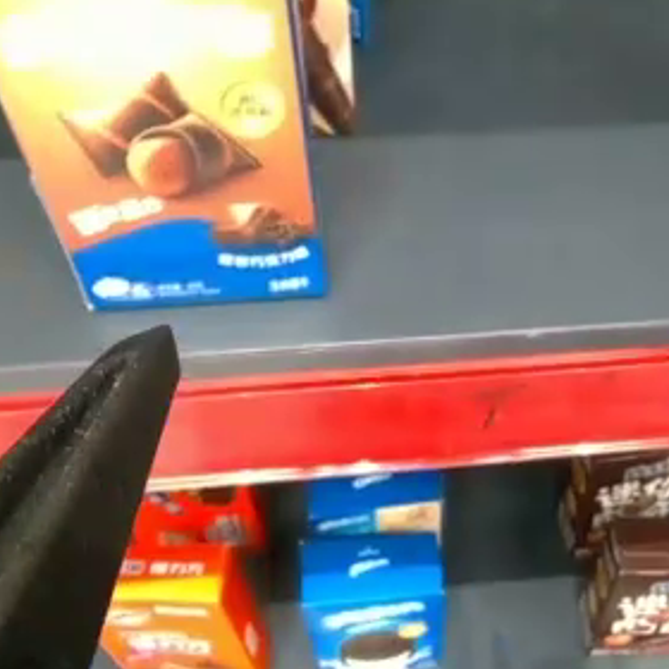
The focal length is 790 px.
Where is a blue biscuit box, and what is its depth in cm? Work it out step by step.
Location: (373, 577)
Edge pixels: (304, 605), (443, 605)
Size in pixels = 443 - 304 = 139 px
Physical size: about 9.7 cm
Depth = focal length * physical size / size in pixels = 790 * 9.7 / 139 = 55.1 cm
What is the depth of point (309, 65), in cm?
33.0
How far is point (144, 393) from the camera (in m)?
0.108
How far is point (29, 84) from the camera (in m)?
0.225
